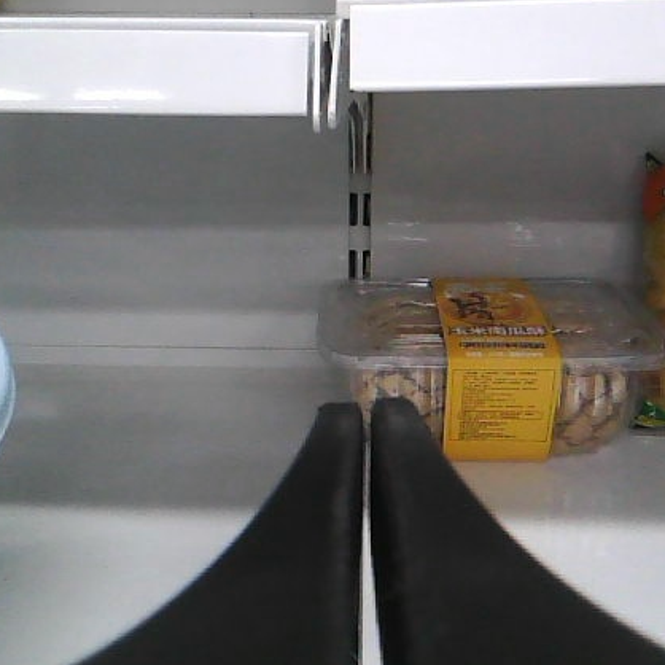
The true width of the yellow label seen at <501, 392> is 7.2 centimeters.
